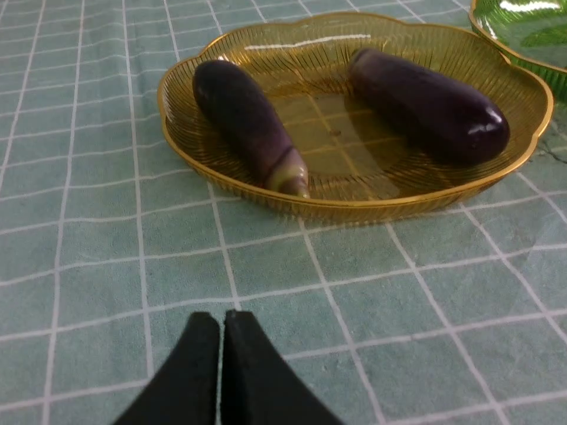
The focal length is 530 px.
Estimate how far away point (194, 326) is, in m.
0.110
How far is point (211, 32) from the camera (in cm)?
53.8
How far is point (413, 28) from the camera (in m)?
0.422
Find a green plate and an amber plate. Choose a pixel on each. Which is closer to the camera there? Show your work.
Green plate: pixel (528, 27), depth ~ 46.8 cm
Amber plate: pixel (376, 180), depth ~ 33.9 cm
Comparison: 33.9 < 46.8
Answer: amber plate
